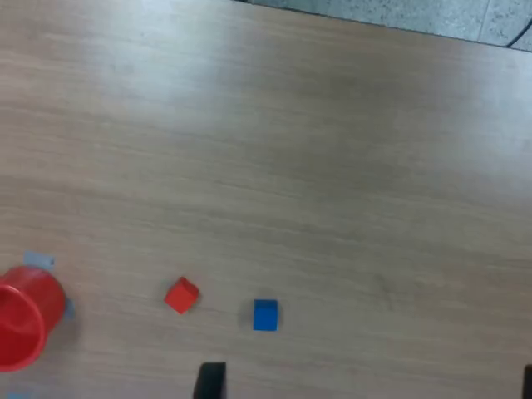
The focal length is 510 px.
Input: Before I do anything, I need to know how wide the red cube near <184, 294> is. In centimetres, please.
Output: 2.7
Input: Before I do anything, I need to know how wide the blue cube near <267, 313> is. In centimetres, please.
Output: 2.6
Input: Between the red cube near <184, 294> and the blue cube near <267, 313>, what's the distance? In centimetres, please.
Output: 9.1
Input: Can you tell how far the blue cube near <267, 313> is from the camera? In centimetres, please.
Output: 54.3
